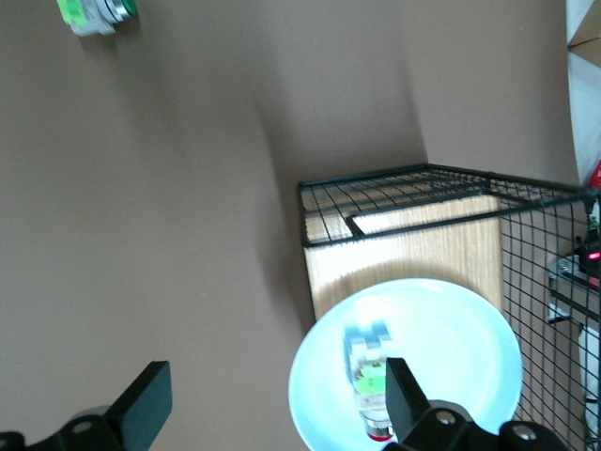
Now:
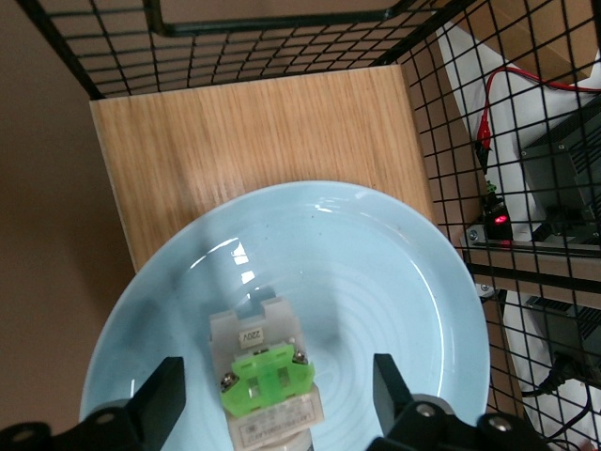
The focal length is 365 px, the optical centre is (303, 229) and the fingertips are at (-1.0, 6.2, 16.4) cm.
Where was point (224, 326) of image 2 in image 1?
[358, 348]
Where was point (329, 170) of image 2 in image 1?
[431, 260]
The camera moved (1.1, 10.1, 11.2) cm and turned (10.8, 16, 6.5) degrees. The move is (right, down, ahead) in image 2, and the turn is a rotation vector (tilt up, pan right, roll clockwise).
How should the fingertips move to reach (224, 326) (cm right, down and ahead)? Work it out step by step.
Match in image 1: (358, 348)
Lens distortion: small
Without the rotation = (358, 348) rotated by (-10.8, -16, -6.5) degrees = (274, 427)
Parallax in y = 427 - 326 = 101 px
Pixels from centre = 427 - 229 = 198 px
Depth = (focal length * move down - pixels from centre * move ahead) / parallax = (365 * 10.1 - 198 * 11.2) / 101 = (3686.5 - 2217.6) / 101 = 1468.9 / 101 = 14.5 cm
Right of the camera = (x - centre x) * depth / focal length = (224 - 303) * 14.5 / 365 = -3.1 cm
Down from the camera = (y - centre y) * depth / focal length = (326 - 229) * 14.5 / 365 = 3.9 cm
From the fingertips = (right, down, depth) - fingertips = (-3.1, 3.9, 14.5) - (-1.0, 6.2, 16.4) = (-2.1, -2.3, -1.9) cm
Between the fingers? no
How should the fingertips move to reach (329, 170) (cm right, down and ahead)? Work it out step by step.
Match in image 1: (431, 260)
Lens distortion: small
Without the rotation = (431, 260) rotated by (-10.8, -16, -6.5) degrees = (333, 319)
Parallax in y = 319 - 170 = 149 px
Pixels from centre = 319 - 229 = 90 px
Depth = (focal length * move down - pixels from centre * move ahead) / parallax = (365 * 10.1 - 90 * 11.2) / 149 = (3686.5 - 1008) / 149 = 2678.5 / 149 = 18.0 cm
Right of the camera = (x - centre x) * depth / focal length = (329 - 303) * 18.0 / 365 = 1.3 cm
Down from the camera = (y - centre y) * depth / focal length = (170 - 229) * 18.0 / 365 = -2.9 cm
From the fingertips = (right, down, depth) - fingertips = (1.3, -2.9, 18.0) - (-1.0, 6.2, 16.4) = (2.3, -9.1, 1.6) cm
Between the fingers? no
